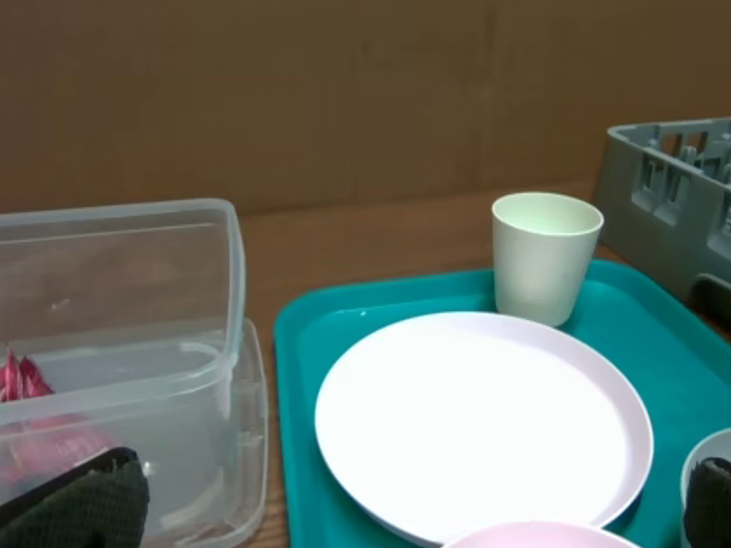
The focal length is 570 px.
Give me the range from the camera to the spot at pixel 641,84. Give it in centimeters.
Roughly 65.4 centimeters from the viewpoint.
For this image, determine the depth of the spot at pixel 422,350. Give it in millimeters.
Approximately 381 millimeters.
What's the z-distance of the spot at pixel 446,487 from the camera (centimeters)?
It's 29.2 centimeters away.
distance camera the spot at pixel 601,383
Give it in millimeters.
That's 341 millimeters.
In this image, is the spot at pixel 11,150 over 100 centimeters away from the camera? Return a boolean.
False
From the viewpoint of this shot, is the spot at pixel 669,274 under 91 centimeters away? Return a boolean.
True
